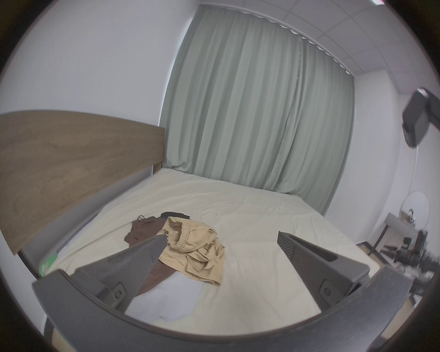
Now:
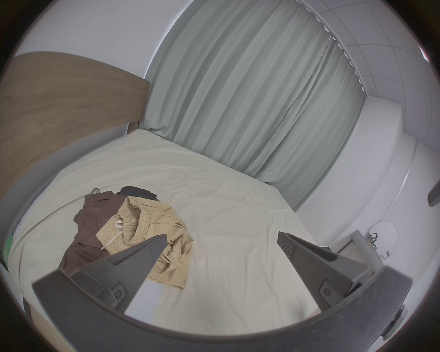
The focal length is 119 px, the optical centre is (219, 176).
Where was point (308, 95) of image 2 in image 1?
[300, 101]
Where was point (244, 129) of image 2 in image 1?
[253, 149]
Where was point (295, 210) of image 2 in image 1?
[323, 212]
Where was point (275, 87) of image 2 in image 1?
[268, 105]
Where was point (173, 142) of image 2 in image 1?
[194, 174]
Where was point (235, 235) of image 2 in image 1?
[262, 241]
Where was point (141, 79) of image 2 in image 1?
[156, 127]
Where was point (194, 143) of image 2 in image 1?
[212, 171]
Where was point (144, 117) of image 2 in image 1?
[166, 158]
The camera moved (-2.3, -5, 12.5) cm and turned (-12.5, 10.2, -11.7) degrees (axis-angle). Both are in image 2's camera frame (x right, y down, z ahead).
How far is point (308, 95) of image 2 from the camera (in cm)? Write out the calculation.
Same point in image 1: (300, 101)
Lens distortion: too large to triangulate
Depth ≈ 103.3 cm
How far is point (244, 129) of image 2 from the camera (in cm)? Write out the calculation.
Same point in image 1: (253, 149)
Lens distortion: small
With the camera's turn undone = (253, 149) rotated by (12.5, -10.2, 11.7) degrees = (240, 127)
Parallax in x = 240 - 244 = -4 px, too small to triangulate
Depth ≈ 123.4 cm
